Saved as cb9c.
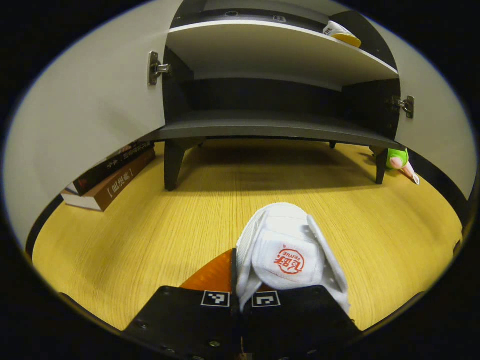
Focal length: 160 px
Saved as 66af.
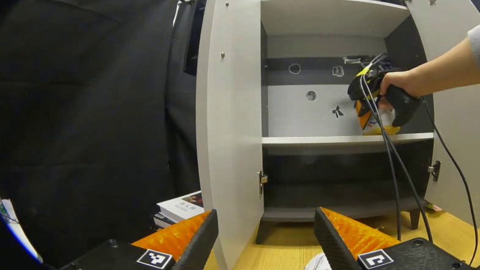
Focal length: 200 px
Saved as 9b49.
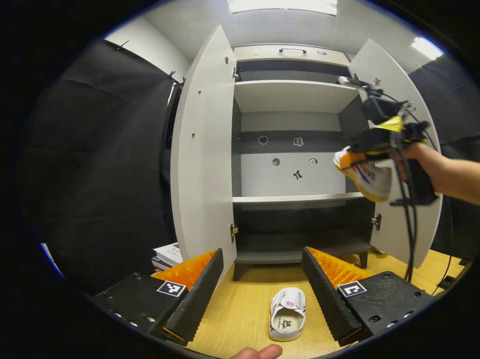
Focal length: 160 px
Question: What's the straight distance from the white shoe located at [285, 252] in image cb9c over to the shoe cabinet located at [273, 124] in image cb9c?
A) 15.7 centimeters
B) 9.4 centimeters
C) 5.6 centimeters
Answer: A

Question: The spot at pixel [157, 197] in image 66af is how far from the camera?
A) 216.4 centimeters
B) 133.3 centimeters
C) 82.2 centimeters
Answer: C

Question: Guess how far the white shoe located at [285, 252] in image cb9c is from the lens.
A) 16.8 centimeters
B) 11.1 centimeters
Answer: B

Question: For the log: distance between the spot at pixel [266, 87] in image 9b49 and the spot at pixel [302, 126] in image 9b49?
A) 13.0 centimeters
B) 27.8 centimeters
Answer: B

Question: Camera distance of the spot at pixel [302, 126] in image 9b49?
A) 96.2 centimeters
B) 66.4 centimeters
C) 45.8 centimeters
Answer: B

